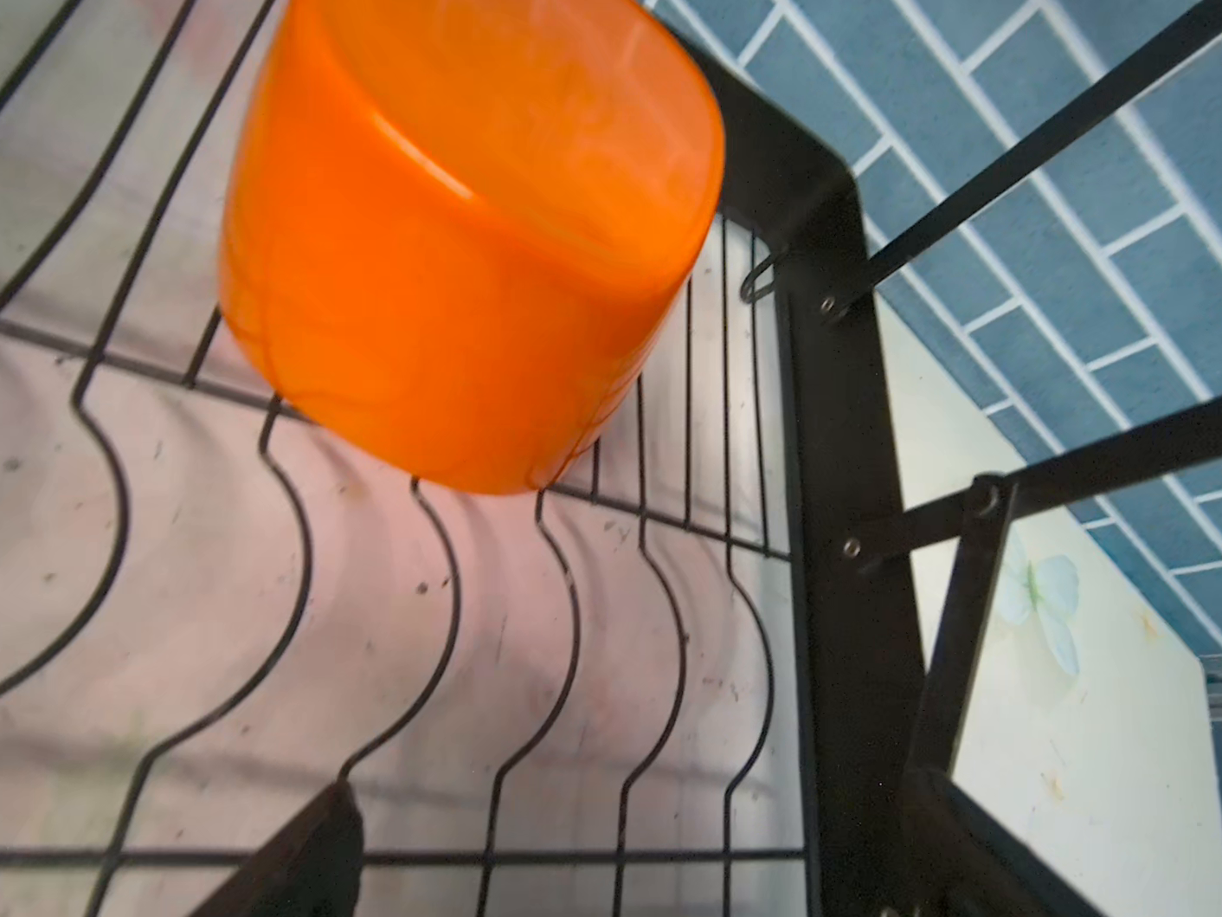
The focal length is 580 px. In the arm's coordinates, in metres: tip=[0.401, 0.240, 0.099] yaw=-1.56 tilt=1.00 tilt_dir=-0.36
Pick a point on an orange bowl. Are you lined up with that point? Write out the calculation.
Orange bowl: at (418, 352)
Going straight down, the gripper lands at: (480, 792)
Error right in the picture ≈ -0.040 m
Error up in the picture ≈ 0.076 m
Picture right, in the arm's axes = (cos(yaw), sin(yaw)) = (cos(-1.56), sin(-1.56)) = (0.011, -1.000)
Picture up, in the arm's axes = (-sin(yaw), cos(yaw)) = (1.000, 0.011)
Move = error right × picture right + error up × picture up = -0.040 × (0.011, -1.000) + 0.076 × (1.000, 0.011) = (0.076, 0.041) m
Target = tip + move = (0.401, 0.240) + (0.076, 0.041) = (0.477, 0.281) m
Distance to move = √(0.076² + 0.041²) = 0.086 m
Lined up (within 0.02 m)? 0.086 ≥ 0.02, so no
